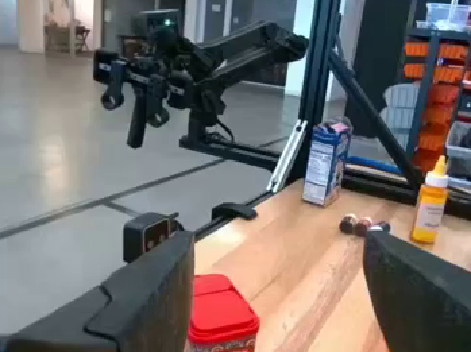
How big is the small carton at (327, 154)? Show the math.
Physical span ≈ 12.9 cm
Opposite edges: (319, 203), (334, 121)
Span in the image = sqrt((334 - 319)^2 + (203 - 121)^2) = 83 px
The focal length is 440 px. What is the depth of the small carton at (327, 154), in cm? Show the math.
Depth = focal length * physical span / span in the image = 440 * 12.9 / 83 = 68.4 cm
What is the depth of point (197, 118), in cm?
90.7
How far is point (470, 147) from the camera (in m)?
0.54
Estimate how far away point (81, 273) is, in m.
1.97
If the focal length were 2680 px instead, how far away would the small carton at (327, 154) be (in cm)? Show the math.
Depth = focal length * physical span / span in the image = 2680 * 12.9 / 83 = 416.5 cm
